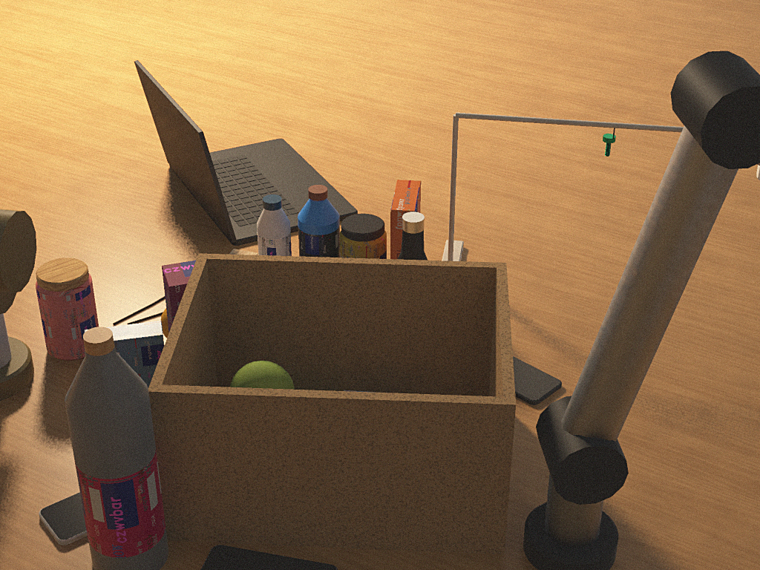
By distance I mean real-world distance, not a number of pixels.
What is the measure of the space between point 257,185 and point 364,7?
1.056 metres

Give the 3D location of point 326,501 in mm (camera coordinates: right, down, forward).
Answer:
(-61, 248, 1359)

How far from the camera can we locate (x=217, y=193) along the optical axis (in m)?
1.936

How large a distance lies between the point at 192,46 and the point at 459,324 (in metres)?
1.501

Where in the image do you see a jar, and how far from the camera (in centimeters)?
(66, 306), 166.4 centimeters

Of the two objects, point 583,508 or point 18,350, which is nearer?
point 583,508

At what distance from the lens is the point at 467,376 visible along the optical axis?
160.8 centimetres

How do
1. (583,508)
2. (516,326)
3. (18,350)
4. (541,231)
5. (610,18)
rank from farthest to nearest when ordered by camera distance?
(610,18)
(541,231)
(516,326)
(18,350)
(583,508)

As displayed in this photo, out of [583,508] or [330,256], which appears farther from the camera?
[330,256]

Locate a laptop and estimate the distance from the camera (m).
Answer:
(234, 171), 2.218 m

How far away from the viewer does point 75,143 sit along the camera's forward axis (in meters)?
2.350

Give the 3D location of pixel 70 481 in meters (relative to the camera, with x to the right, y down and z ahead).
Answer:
(-0.390, 0.248, 1.495)

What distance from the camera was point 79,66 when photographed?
2.704 meters

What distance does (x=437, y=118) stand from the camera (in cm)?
245.9

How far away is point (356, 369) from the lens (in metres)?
1.613

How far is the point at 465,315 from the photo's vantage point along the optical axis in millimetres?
1556

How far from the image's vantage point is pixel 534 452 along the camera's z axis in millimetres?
1545

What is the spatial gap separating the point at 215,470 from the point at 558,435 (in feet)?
1.271

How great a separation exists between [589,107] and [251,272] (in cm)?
119.8
